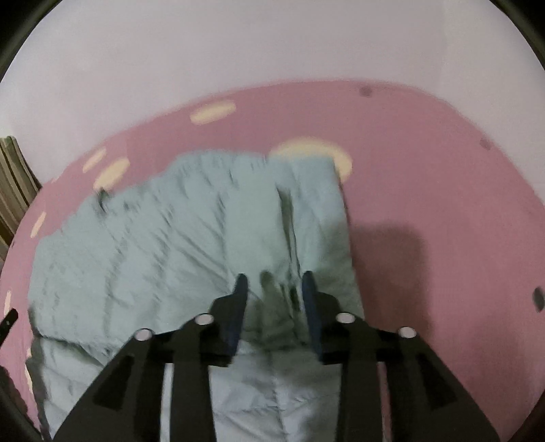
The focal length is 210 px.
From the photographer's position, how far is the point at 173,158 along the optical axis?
0.296 m

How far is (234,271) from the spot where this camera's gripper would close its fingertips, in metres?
0.040

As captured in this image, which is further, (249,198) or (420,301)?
(249,198)

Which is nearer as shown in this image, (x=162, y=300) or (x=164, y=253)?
(x=162, y=300)

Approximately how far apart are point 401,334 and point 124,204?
30.4 cm

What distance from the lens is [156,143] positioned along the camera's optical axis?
1.149 feet

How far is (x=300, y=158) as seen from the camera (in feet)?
0.720

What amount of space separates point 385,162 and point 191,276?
0.253 m

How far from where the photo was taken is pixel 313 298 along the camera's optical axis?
91 millimetres

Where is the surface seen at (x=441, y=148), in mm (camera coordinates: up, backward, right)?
(136, -245, 286)

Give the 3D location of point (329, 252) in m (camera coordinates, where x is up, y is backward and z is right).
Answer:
(-0.018, -0.151, 0.043)

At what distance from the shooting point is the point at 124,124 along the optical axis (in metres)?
0.509

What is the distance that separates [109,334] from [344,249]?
0.219 meters

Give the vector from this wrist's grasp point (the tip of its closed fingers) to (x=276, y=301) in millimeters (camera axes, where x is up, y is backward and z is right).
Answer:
(-14, -7, 2)

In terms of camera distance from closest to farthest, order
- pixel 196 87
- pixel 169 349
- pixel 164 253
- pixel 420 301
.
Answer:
pixel 169 349 → pixel 420 301 → pixel 164 253 → pixel 196 87

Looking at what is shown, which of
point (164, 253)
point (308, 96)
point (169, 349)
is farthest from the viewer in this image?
point (308, 96)

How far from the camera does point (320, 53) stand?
1.434 ft

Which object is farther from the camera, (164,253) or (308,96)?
(308,96)

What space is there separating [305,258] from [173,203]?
15.5 cm

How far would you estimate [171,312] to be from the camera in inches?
5.45

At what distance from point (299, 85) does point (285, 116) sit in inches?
8.59

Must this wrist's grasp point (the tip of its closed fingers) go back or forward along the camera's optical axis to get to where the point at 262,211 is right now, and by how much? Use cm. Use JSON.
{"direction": "forward", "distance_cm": 5.4}

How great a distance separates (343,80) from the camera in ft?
1.543

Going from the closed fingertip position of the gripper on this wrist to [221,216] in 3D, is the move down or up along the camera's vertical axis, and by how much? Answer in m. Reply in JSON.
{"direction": "up", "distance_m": 0.048}

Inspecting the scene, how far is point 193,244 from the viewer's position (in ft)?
0.577

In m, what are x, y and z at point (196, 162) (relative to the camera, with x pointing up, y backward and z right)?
(0.085, -0.243, -0.096)

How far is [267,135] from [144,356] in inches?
12.00
